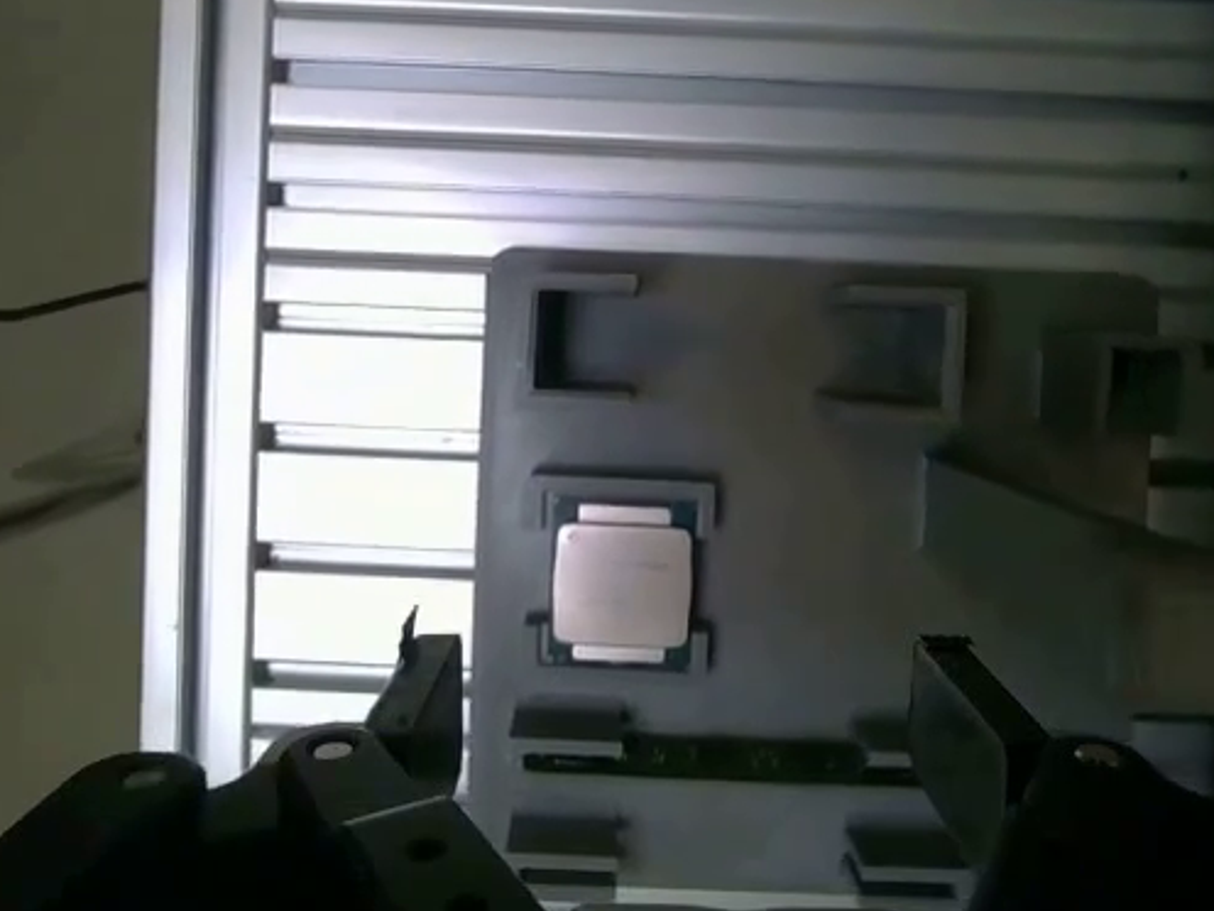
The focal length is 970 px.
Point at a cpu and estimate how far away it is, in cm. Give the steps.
Location: (615, 586)
Opposite edges: (619, 661), (626, 505)
Size in the image = sqrt((626 - 619)^2 + (661 - 505)^2) = 156 px
Real size: about 5.0 cm
Distance from the camera = focal length * real size / size in the image = 970 * 5.0 / 156 = 31.1 cm
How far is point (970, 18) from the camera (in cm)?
31.2
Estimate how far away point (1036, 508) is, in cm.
22.8
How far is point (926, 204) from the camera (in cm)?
31.5
